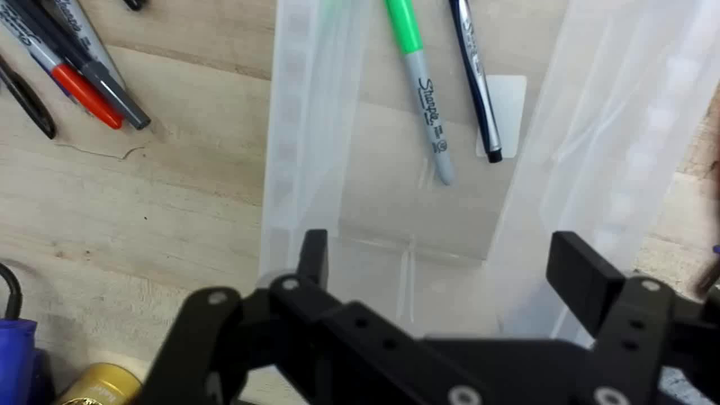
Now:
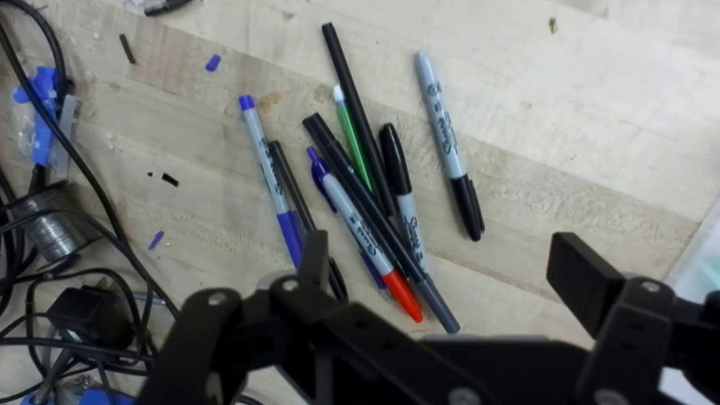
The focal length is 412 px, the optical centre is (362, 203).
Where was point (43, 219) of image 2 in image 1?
out of view
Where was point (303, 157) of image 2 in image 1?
out of view
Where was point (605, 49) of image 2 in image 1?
out of view
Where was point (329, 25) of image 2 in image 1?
out of view
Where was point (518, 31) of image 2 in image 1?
out of view
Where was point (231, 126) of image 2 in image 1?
out of view
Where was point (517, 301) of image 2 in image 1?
[217, 85]
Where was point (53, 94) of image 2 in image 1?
out of view
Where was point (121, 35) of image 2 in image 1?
out of view
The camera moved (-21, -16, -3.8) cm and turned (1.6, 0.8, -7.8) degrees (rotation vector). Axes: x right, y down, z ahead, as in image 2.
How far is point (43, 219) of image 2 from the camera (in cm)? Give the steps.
Match in image 1: out of view, so can't triangulate
Depth ≈ 31.4 cm
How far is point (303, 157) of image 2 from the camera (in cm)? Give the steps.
Match in image 1: out of view, so can't triangulate
Depth ≈ 30.8 cm
